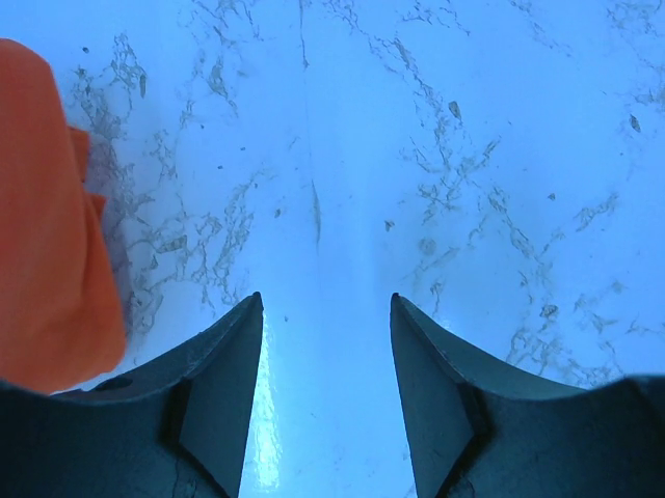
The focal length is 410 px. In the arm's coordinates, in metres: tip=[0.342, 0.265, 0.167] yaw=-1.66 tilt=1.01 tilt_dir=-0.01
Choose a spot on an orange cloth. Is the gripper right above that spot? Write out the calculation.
Orange cloth: pixel (60, 310)
Going straight down, the gripper lands at: (351, 305)
Error right in the image ≈ -0.171 m
Error up in the image ≈ -0.003 m
Image right, in the arm's axes = (cos(yaw), sin(yaw)) = (cos(-1.66), sin(-1.66)) = (-0.089, -0.996)
Image up, in the arm's axes = (-sin(yaw), cos(yaw)) = (0.996, -0.089)
Move = error right × image right + error up × image up = -0.171 × (-0.089, -0.996) + (-0.003) × (0.996, -0.089) = (0.012, 0.171) m
Target = tip + move = (0.342, 0.265) + (0.012, 0.171) = (0.354, 0.436) m
Length of the move = √(0.012² + 0.171²) = 0.171 m
Lined up (within 0.02 m)? 0.171 ≥ 0.02, so no
